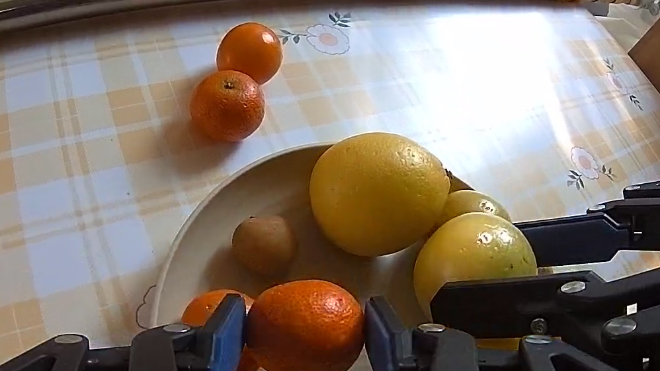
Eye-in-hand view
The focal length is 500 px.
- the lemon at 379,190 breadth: 60 mm
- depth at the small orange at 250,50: 258 mm
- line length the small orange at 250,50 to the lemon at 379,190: 111 mm
